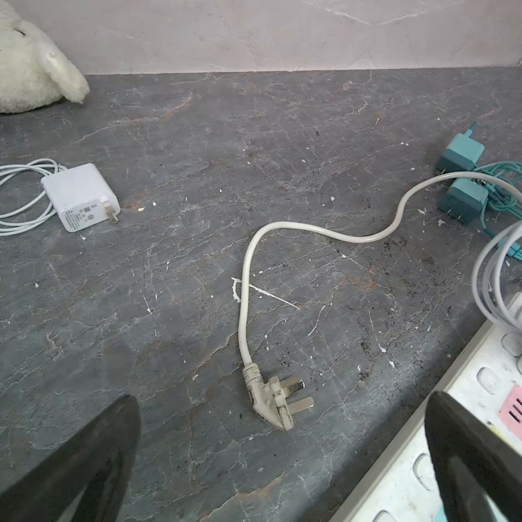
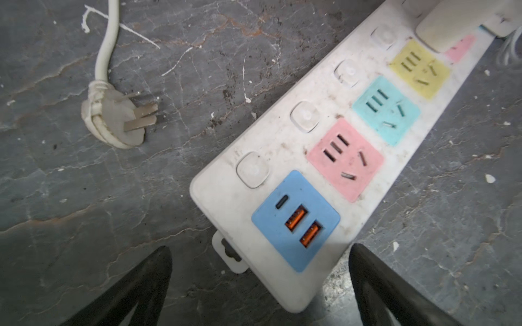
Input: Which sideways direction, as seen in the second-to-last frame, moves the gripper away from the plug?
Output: left
